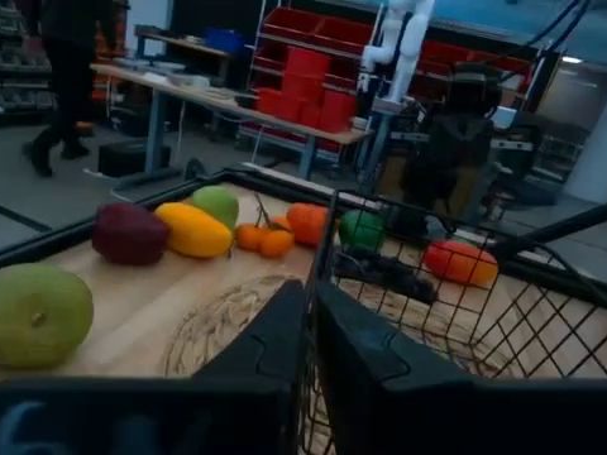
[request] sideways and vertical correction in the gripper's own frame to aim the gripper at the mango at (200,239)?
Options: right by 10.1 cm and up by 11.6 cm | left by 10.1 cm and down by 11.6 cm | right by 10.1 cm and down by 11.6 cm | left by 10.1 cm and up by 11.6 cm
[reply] left by 10.1 cm and down by 11.6 cm
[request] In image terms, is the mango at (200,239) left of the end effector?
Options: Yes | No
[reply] Yes
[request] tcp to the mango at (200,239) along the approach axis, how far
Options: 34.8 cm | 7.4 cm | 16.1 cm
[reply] 34.8 cm
